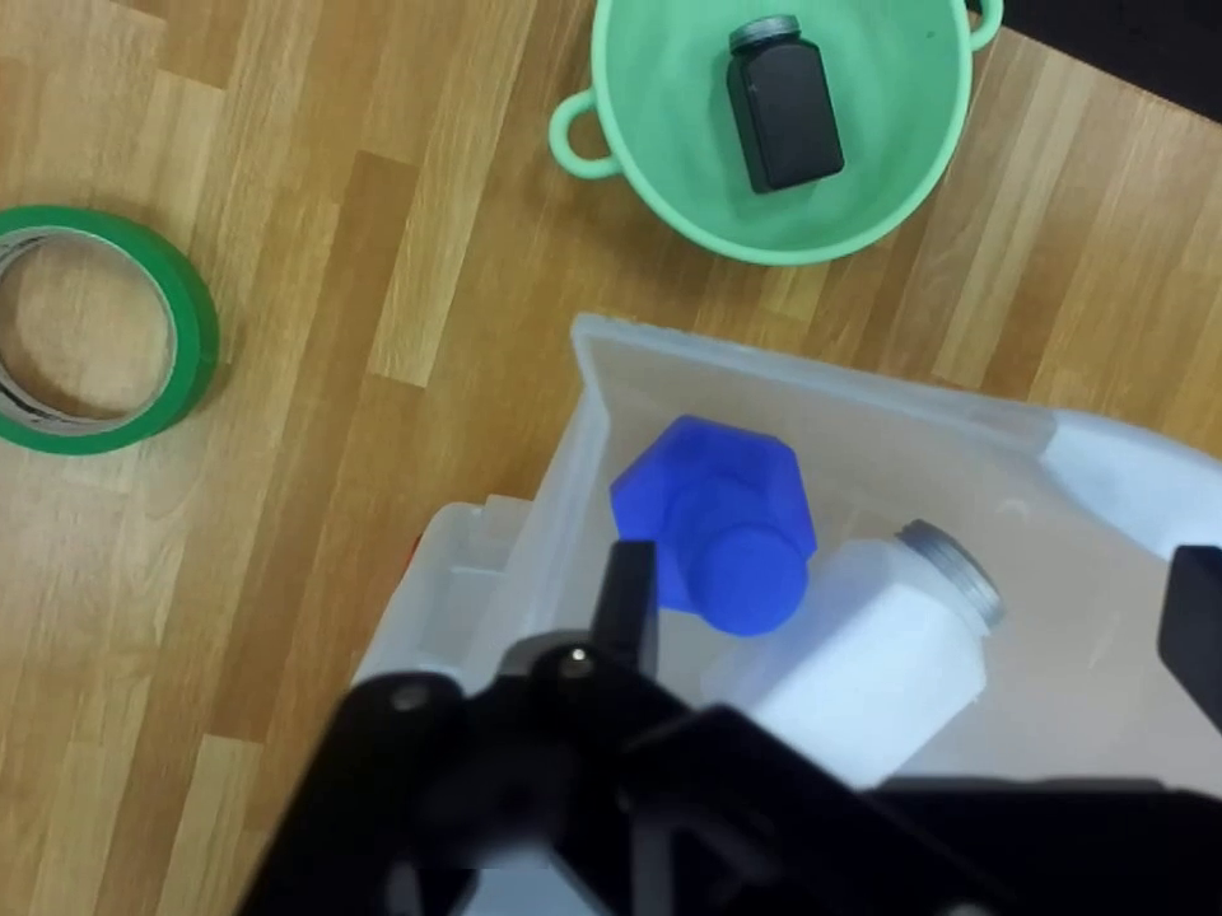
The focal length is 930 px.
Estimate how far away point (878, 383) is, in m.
0.16
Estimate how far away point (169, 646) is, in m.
0.43
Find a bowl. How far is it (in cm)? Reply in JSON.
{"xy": [899, 127], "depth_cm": 43.0}
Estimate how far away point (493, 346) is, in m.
0.43
